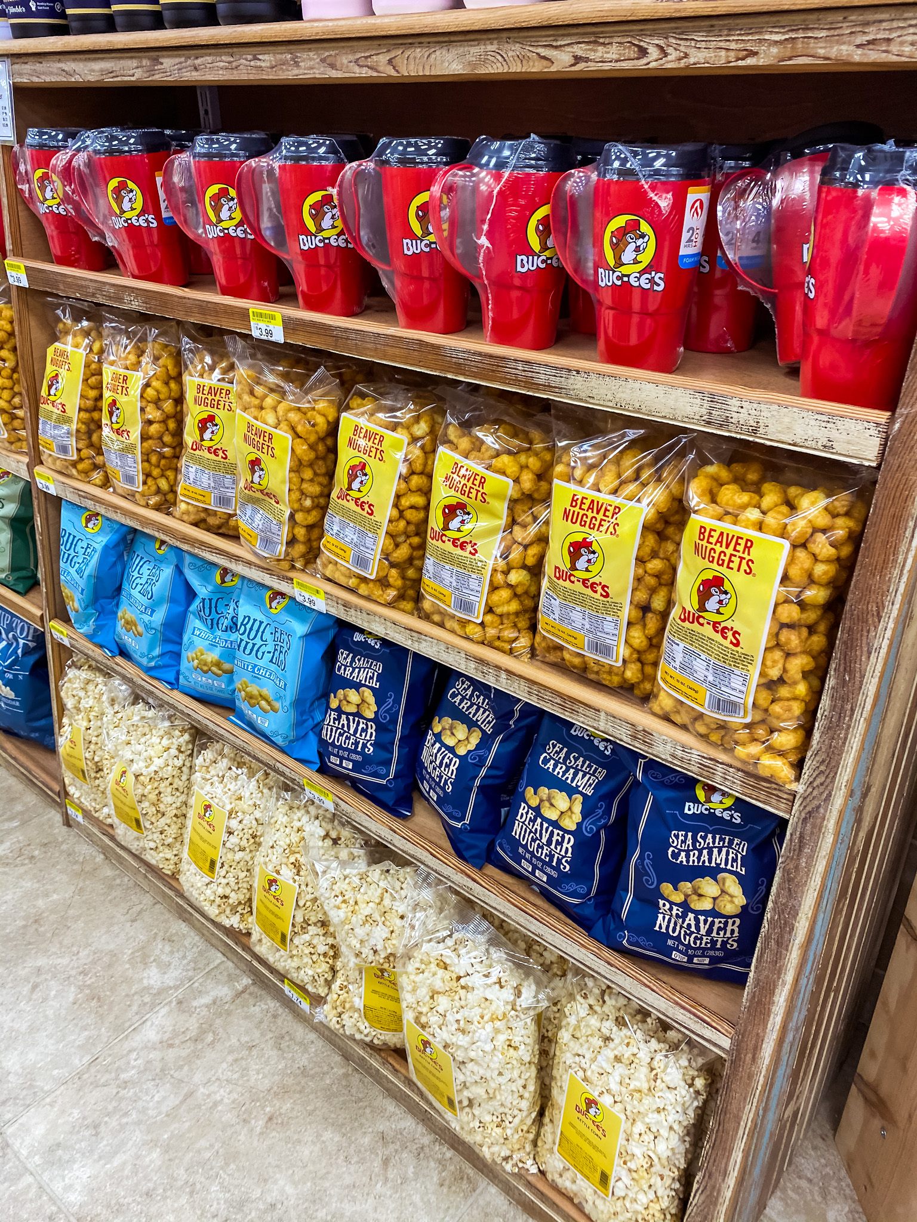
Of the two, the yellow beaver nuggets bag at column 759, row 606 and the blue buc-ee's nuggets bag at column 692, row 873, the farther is the blue buc-ee's nuggets bag.
